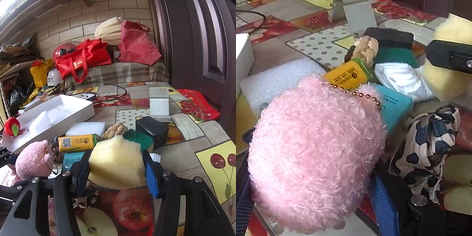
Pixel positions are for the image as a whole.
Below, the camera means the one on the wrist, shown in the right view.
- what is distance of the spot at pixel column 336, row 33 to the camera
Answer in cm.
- Approx. 37.4 centimetres.
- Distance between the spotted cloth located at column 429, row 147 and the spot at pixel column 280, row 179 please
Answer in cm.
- Approx. 8.7 centimetres.
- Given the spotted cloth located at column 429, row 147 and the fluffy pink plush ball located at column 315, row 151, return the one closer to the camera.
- The fluffy pink plush ball.
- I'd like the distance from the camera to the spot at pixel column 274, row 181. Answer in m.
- Approx. 0.082 metres.
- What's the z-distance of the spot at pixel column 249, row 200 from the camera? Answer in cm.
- Approx. 8.6 centimetres.
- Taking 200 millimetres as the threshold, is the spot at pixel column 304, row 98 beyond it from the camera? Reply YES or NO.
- NO.
